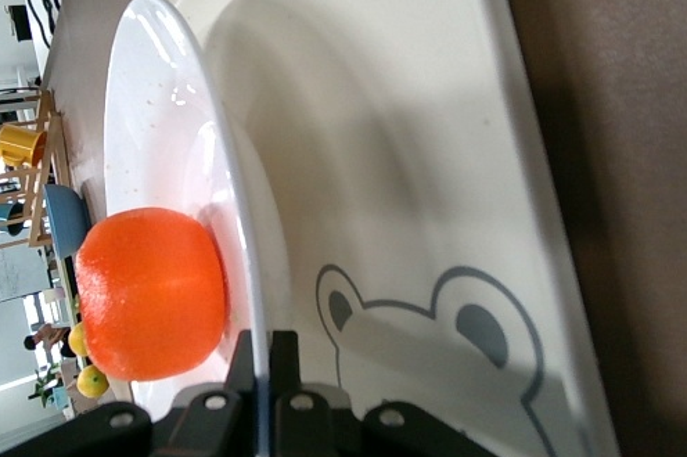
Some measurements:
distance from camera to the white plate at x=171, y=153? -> 26.6 centimetres
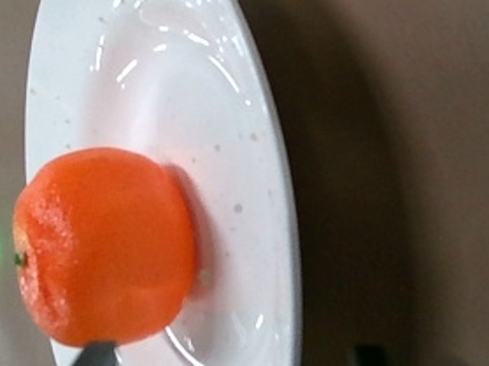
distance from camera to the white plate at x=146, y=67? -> 27.9 centimetres
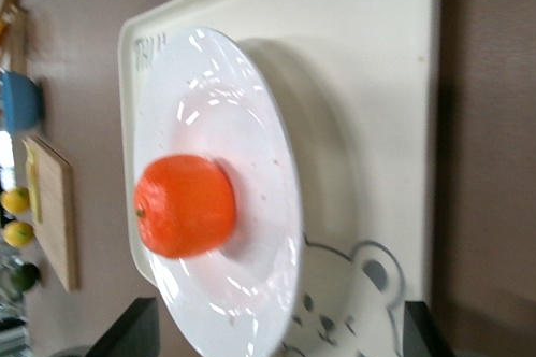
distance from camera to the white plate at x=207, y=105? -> 29.5 centimetres
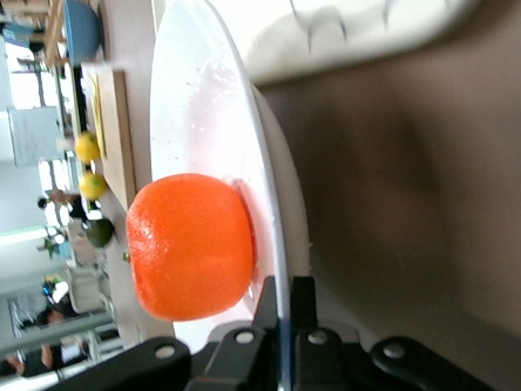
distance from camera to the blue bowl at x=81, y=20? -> 88.7 centimetres
